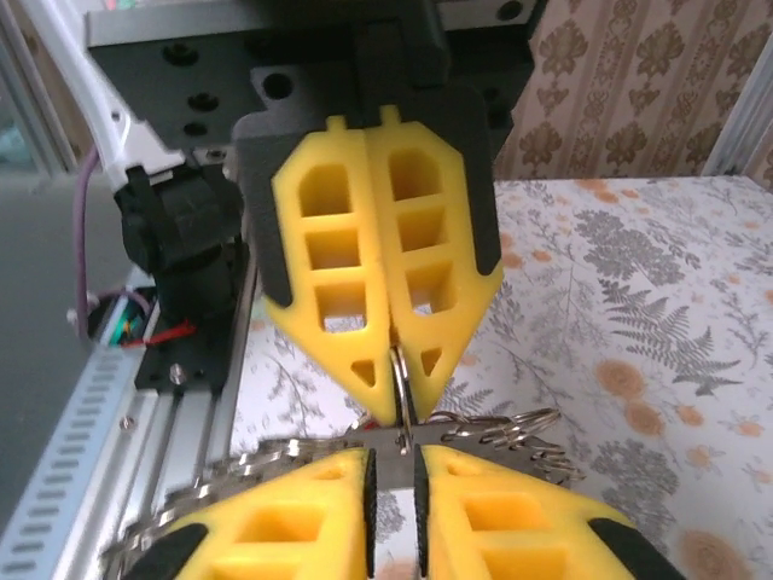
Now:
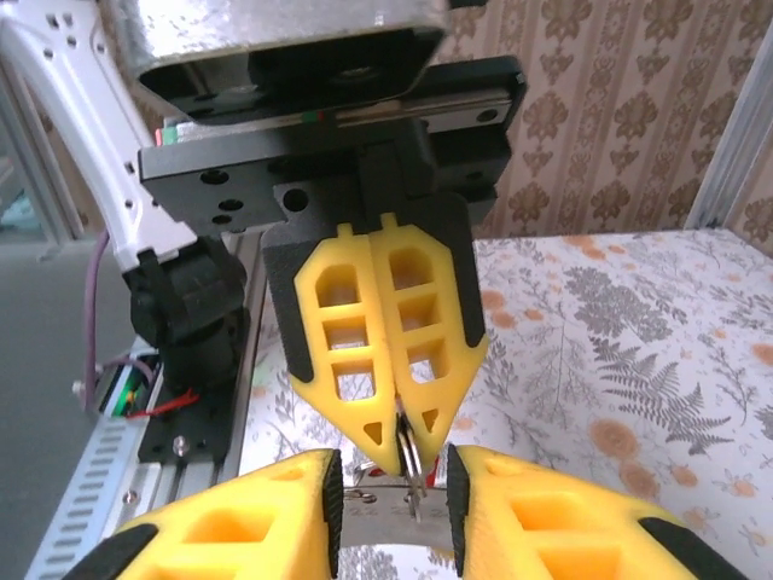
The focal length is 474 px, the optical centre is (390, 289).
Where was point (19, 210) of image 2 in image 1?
[9, 142]
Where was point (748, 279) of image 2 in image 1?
[766, 227]
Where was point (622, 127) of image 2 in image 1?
[644, 63]
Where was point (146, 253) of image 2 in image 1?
[135, 169]
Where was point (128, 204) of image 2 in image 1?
[115, 115]
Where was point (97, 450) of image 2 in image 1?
[93, 377]
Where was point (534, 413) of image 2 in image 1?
[539, 352]
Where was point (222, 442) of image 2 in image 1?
[220, 373]
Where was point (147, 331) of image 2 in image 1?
[140, 256]
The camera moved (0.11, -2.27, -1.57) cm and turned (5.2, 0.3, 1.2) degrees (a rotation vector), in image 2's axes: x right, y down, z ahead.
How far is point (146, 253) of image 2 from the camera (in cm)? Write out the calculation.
Same point in image 1: (135, 169)
Lens distortion: small
Corrected for the turn = (135, 169) rotated by (-5.2, -0.3, -1.2) degrees = (134, 219)
Shift in y = 219 - 253 = -34 px
Pixels from centre = 219 - 289 = -70 px
Depth = (focal length * move down - pixels from centre * move ahead) / shift = (474 * (-2.27) - (-70) * (-1.57)) / (-34) = (-1075.98 - 109.9) / (-34) = -1185.88 / (-34) = 34.9 cm
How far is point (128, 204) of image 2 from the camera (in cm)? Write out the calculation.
Same point in image 1: (115, 115)
Lens distortion: small
Corrected for the turn = (115, 115) rotated by (-5.2, -0.3, -1.2) degrees = (116, 168)
Shift in y = 168 - 204 = -36 px
Pixels from centre = 168 - 289 = -121 px
Depth = (focal length * move down - pixels from centre * move ahead) / shift = (474 * (-2.27) - (-121) * (-1.57)) / (-36) = (-1075.98 - 189.97) / (-36) = -1265.95 / (-36) = 35.2 cm
